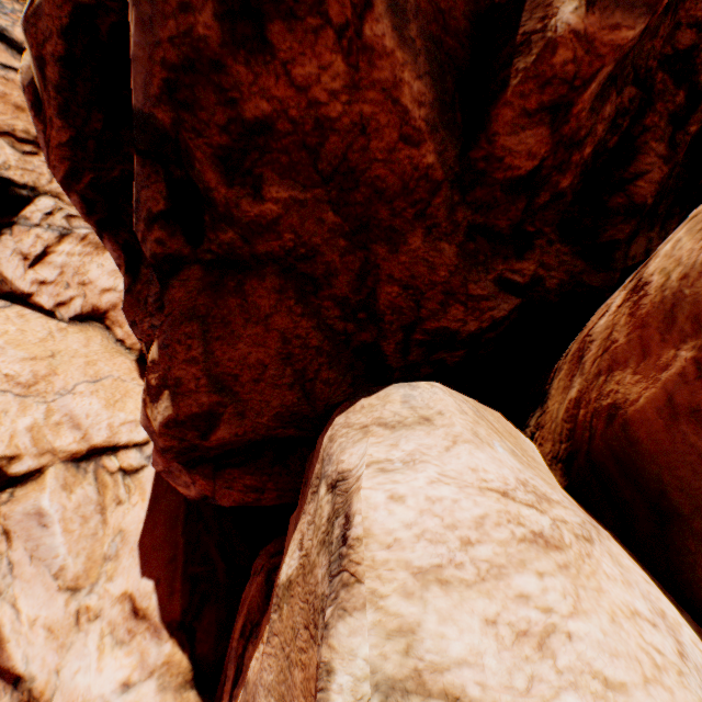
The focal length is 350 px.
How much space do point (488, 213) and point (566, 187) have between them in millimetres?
991

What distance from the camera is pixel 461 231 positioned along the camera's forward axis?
14.1ft

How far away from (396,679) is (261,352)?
11.7 ft

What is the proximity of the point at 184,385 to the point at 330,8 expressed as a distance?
405 centimetres

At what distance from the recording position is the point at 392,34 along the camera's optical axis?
9.12 ft

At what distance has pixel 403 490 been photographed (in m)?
2.01

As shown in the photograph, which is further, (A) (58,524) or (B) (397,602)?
(A) (58,524)

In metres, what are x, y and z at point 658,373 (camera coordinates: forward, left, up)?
(2.29, -2.01, -0.15)

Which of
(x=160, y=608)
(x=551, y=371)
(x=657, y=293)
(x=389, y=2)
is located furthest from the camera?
(x=160, y=608)

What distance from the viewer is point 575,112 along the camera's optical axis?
11.4 ft

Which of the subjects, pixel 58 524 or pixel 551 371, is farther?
pixel 58 524

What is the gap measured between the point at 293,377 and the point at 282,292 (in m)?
1.10

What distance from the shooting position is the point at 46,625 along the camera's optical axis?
8.42 m

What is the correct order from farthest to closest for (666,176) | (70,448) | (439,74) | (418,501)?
(70,448), (666,176), (439,74), (418,501)

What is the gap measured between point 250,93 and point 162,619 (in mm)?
10026

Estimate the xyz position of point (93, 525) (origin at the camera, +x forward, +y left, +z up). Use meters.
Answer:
(10.07, 7.38, -5.02)

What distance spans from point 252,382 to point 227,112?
2.88m

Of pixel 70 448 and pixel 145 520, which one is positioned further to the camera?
pixel 70 448

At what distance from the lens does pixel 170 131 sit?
318cm

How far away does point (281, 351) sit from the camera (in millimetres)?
4508

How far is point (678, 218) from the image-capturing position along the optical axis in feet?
21.0

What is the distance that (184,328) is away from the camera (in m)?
4.26

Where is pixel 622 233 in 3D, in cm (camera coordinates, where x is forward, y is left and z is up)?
(488, -378, 164)
